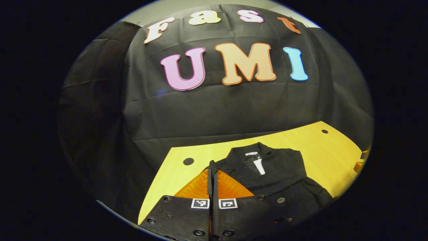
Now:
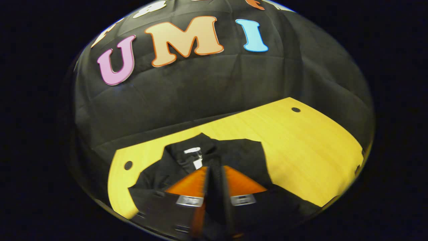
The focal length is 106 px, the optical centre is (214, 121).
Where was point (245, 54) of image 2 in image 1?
[291, 82]
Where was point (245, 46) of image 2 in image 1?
[291, 75]
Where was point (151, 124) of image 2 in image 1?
[209, 130]
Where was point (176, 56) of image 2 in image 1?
[241, 79]
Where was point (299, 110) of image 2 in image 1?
[327, 132]
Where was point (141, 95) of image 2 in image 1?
[207, 105]
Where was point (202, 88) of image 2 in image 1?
[258, 107]
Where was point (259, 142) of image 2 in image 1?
[299, 151]
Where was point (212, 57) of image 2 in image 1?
[267, 83]
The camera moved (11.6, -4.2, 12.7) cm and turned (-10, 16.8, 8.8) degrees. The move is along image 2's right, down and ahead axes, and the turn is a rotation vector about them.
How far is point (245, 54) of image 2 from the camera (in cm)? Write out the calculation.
In image 1: (291, 82)
Lens distortion: too large to triangulate
Estimated depth ≈ 41.1 cm
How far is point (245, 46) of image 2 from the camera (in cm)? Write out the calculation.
In image 1: (291, 75)
Lens distortion: too large to triangulate
Estimated depth ≈ 38.0 cm
